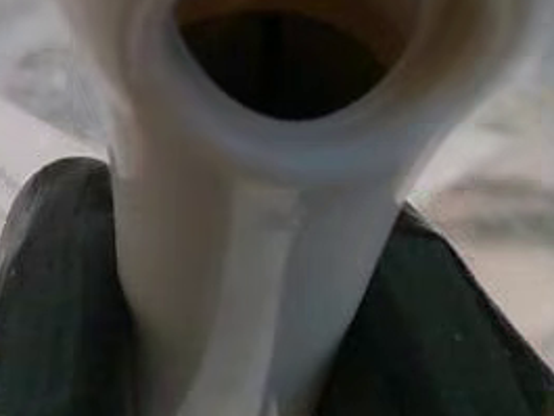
Tell me the distance between the camera and pixel (118, 199). 2.6 in.
In this picture, how far from the camera is pixel (128, 166)? 2.4 in.
Pixel (264, 262) is how far from pixel (132, 241)? 0.4 in.
Figure out whether pixel (36, 185) or pixel (264, 262) is nearer the camera. Pixel (264, 262).
